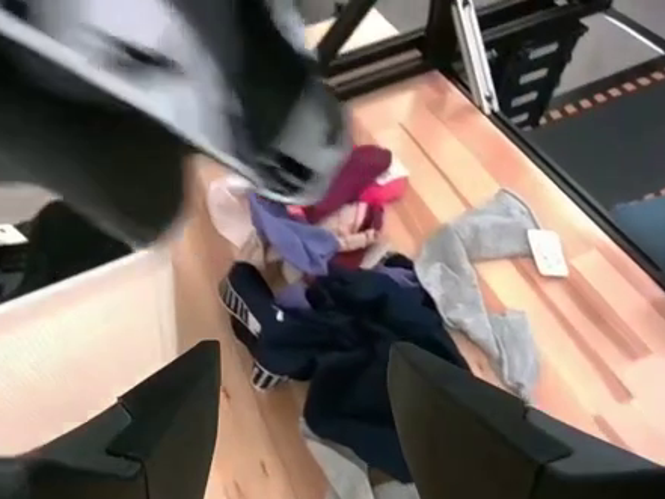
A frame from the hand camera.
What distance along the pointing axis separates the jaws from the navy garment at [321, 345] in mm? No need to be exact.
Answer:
265
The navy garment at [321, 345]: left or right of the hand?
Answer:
right
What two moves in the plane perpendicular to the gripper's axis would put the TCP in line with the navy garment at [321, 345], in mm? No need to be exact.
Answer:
39 right, 137 down
